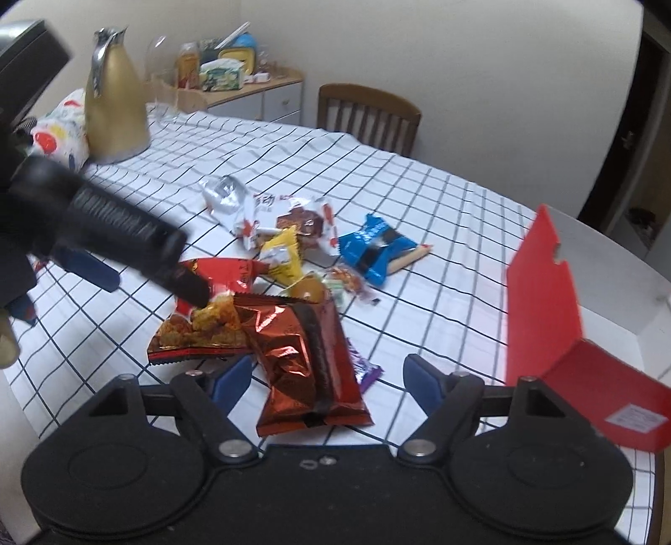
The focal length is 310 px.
If I'm looking through this camera, how far away is the cluttered cabinet at 251,92? In centimetres, please. A rough figure will do.

81

Give me the depth of pixel 132,182. In centimetres, please. A rough figure will do.

41

quick check: the dark red foil bag at 302,356 or the wooden chair at 369,113 closer to cam?

dark red foil bag

Which is closer: the gold jug at 113,100, the open red box at 545,302?

open red box

Is pixel 141,390 in excess of 20 cm from the lens? Answer yes or no.

no

what's the real distance the cluttered cabinet at 251,92 to the dark red foil bag at 302,356
In centimetres, please. A rough figure will do.

93

distance from camera to pixel 524,300? In centimetres, please. A rough figure will do.

26

